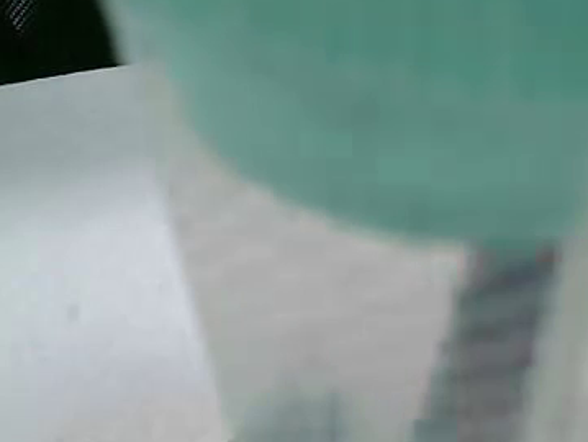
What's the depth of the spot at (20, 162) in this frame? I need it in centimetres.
37.6

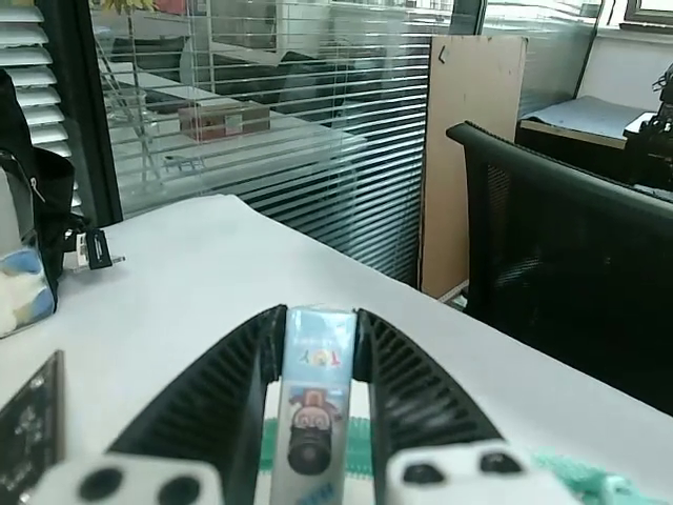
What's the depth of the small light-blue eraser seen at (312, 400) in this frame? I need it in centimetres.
12.8

